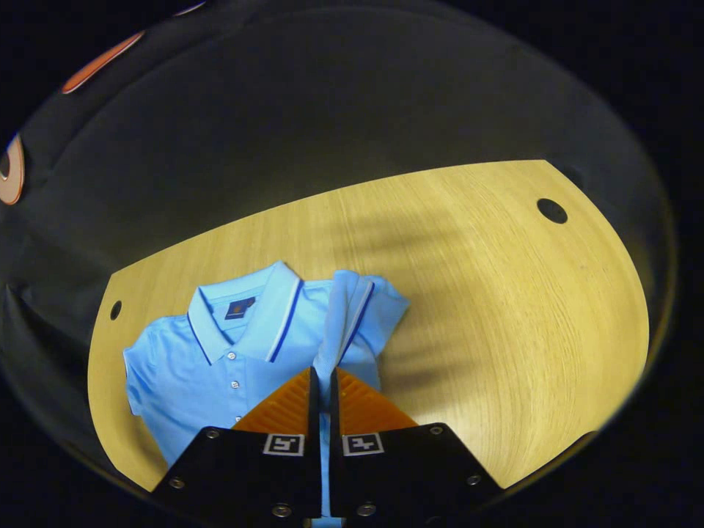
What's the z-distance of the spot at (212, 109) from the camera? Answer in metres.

0.160 m

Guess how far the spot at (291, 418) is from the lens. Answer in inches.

3.0 in

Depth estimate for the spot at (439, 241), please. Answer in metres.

0.259 m

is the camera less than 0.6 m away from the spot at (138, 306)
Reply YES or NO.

YES

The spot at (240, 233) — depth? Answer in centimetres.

33.5 cm

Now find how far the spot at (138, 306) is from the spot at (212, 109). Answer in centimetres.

38.3 cm

